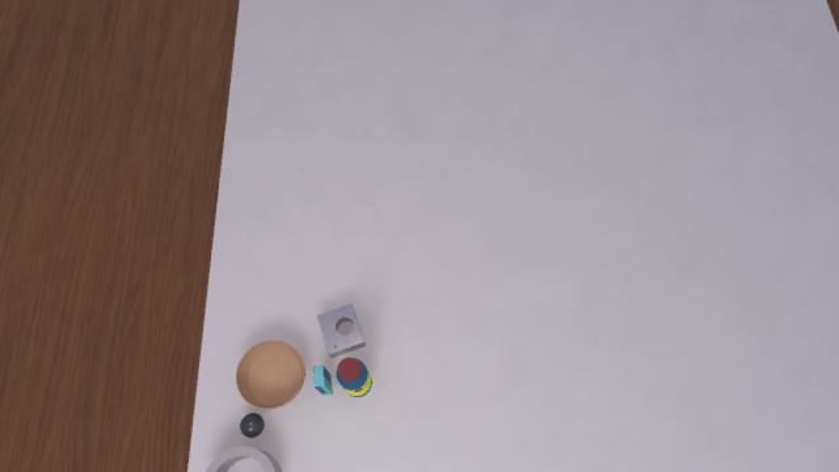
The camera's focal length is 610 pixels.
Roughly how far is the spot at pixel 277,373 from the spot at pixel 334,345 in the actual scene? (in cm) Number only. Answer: 10
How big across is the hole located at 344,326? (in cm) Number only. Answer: 3
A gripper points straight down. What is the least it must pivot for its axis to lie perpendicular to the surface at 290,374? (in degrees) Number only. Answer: 0
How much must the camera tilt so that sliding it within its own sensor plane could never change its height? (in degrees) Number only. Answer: 23
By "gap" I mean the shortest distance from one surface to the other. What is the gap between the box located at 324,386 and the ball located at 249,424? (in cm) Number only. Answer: 9
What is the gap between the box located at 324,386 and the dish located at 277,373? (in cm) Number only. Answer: 2
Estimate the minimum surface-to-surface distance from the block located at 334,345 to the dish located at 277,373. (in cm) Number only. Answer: 4
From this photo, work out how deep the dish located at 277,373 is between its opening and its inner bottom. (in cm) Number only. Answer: 3
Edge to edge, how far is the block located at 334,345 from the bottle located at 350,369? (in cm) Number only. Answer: 3
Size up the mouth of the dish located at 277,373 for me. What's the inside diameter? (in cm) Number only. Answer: 10
